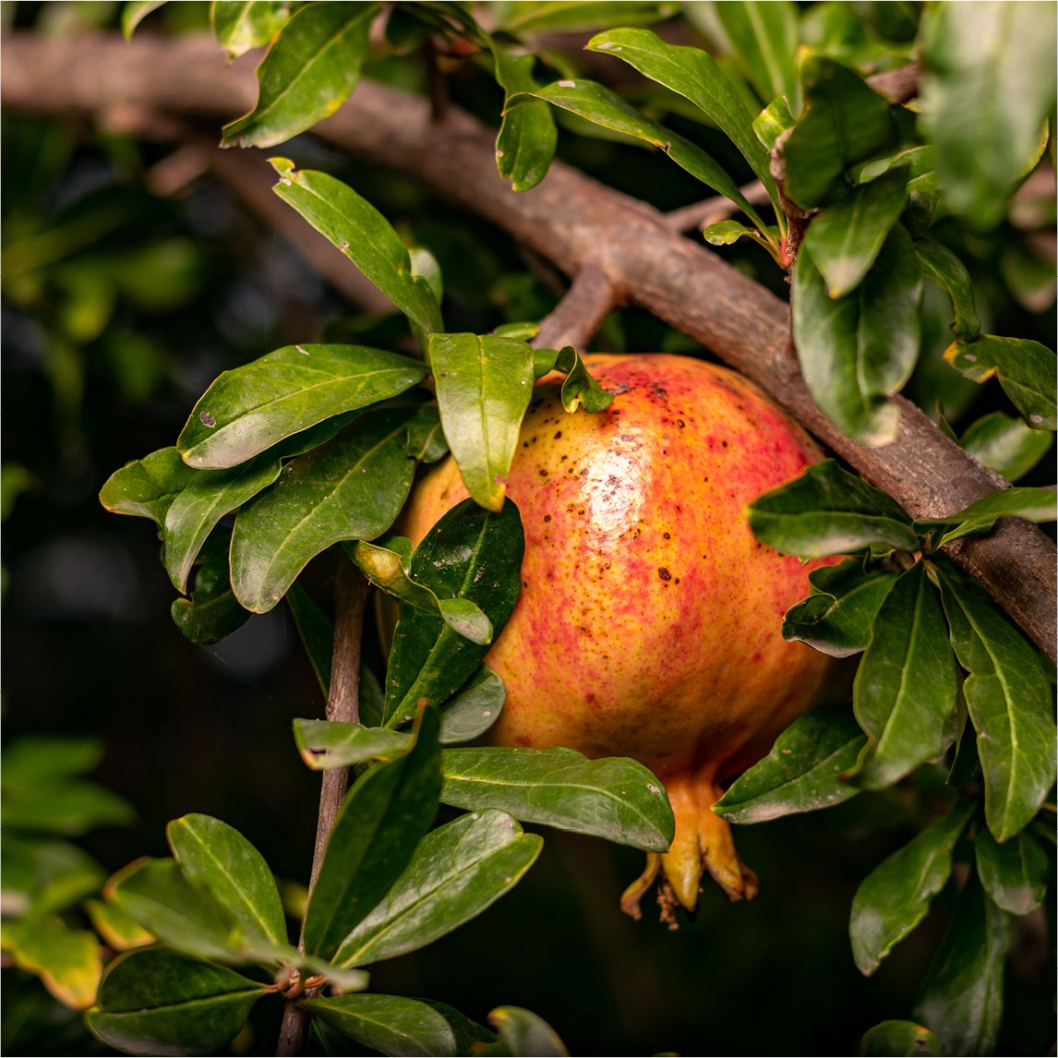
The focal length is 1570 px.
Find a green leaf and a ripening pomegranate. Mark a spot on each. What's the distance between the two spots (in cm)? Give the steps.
Green leaf: pixel (374, 838), depth ≈ 26.5 cm
Ripening pomegranate: pixel (653, 592), depth ≈ 28.8 cm
Offset in the image plane ≈ 6.4 cm
Depth offset = 28.8 - 26.5 = 2.3 cm
Straight-line distance = √(offset in the image plane² + depth offset²) = √(6.4² + 2.3²) = 6.8 cm
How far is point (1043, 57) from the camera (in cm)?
22.6
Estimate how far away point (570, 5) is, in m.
0.387
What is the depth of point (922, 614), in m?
0.282
